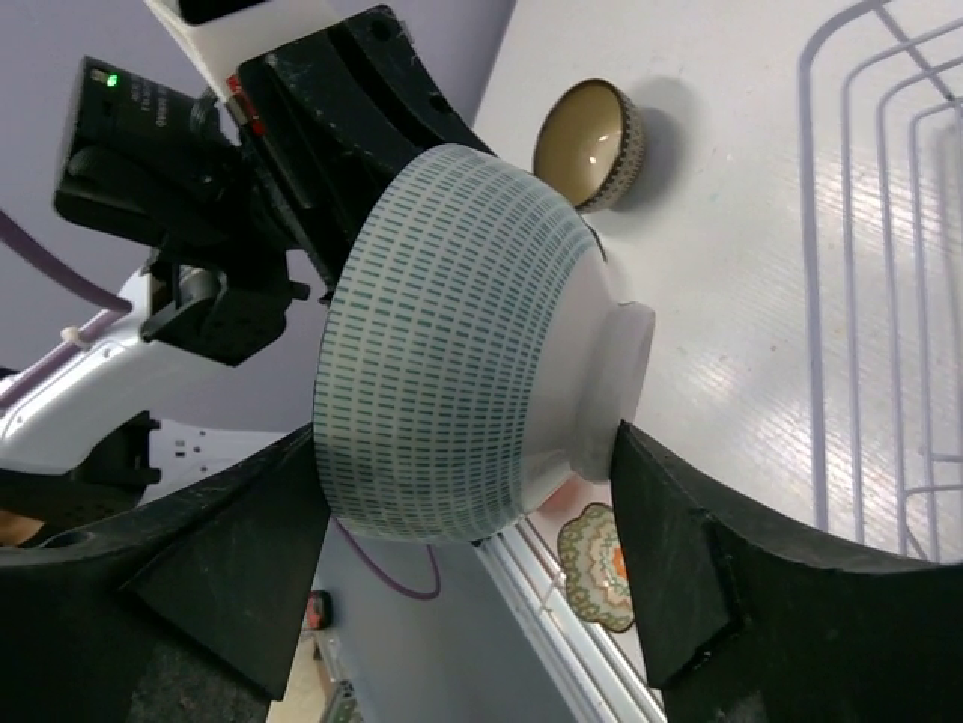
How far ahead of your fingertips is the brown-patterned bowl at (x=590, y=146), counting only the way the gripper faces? Around 41cm to go.
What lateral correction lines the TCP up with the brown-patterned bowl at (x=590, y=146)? 9cm to the right to line up with the brown-patterned bowl at (x=590, y=146).
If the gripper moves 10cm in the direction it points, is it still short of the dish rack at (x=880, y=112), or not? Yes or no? Yes.
